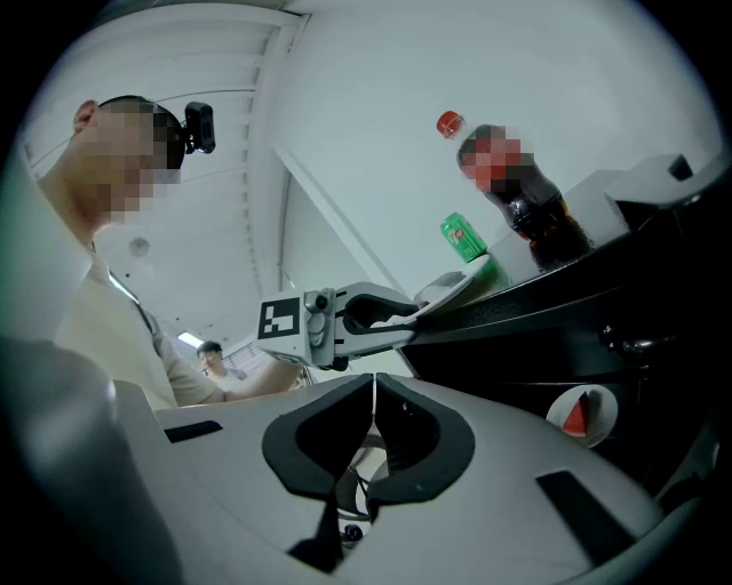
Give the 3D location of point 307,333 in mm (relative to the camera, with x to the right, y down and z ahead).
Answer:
(-78, 47, 189)

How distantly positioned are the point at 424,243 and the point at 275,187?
1595 mm

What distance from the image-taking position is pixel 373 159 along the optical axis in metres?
0.553

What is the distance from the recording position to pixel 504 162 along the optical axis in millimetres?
104

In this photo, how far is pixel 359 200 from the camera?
68.7 centimetres

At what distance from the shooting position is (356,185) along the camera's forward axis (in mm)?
663

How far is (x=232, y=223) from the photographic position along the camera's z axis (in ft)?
5.244

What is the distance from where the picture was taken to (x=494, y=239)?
414 mm

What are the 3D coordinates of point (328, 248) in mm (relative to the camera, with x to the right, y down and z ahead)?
(-358, -345, 1310)

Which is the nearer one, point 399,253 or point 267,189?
point 399,253

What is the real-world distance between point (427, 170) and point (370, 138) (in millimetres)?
274

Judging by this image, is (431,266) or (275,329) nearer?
(275,329)

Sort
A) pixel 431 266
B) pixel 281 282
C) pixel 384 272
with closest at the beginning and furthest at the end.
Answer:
pixel 431 266 → pixel 384 272 → pixel 281 282

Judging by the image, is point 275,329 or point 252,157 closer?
point 275,329

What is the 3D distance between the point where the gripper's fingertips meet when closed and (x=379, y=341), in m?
0.081

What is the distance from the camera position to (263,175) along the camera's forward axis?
121.5 cm

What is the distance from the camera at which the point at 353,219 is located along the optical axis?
2.495 feet

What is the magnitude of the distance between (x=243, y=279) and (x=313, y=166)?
248.2cm

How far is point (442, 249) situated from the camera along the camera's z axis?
541 mm

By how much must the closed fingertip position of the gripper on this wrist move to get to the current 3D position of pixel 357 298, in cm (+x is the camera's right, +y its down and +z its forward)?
(-1.5, -4.5, 11.6)

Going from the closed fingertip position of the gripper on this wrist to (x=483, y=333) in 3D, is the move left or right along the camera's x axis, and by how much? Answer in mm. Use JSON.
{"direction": "right", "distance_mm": 94}

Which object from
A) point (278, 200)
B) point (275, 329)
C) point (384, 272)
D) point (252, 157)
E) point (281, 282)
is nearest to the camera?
point (275, 329)

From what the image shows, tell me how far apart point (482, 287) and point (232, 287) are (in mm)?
3262

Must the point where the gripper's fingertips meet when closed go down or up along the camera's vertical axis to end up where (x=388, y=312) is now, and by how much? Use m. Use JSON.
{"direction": "up", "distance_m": 0.026}

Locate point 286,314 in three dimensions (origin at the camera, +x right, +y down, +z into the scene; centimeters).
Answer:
(-10.4, 2.7, 19.0)

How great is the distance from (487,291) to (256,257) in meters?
2.819

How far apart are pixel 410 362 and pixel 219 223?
2.316 meters
